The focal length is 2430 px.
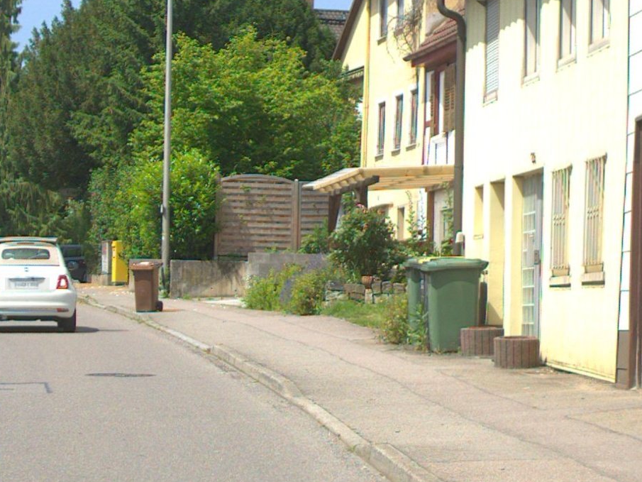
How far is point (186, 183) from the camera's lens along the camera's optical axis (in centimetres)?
5718

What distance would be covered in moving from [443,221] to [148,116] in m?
31.1

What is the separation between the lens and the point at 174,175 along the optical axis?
57615mm

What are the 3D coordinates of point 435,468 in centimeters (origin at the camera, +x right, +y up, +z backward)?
(69, -136, -1471)

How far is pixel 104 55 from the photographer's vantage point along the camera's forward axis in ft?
243

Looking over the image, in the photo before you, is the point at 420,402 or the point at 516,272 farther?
the point at 516,272

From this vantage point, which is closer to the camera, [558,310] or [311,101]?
[558,310]

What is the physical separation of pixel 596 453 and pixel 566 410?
3502mm

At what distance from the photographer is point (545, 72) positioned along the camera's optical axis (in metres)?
26.8

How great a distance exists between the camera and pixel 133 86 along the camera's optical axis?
70.7m

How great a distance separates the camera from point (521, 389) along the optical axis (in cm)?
2195

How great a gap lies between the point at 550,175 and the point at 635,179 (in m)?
4.58

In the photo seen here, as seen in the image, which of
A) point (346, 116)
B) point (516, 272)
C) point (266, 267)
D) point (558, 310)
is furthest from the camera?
point (346, 116)

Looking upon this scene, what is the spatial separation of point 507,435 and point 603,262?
690 cm

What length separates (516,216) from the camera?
28.6 m

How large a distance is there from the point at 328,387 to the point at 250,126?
39.6 metres

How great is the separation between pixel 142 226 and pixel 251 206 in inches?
533

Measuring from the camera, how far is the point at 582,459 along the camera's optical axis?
1504 cm

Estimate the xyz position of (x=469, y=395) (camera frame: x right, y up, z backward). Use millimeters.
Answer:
(1301, -1352, -21440)

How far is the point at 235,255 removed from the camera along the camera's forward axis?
188 ft

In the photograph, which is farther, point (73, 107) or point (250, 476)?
point (73, 107)

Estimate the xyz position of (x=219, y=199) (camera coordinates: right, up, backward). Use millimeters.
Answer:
(-2376, 975, -57025)

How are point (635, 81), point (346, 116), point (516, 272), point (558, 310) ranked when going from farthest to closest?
point (346, 116)
point (516, 272)
point (558, 310)
point (635, 81)
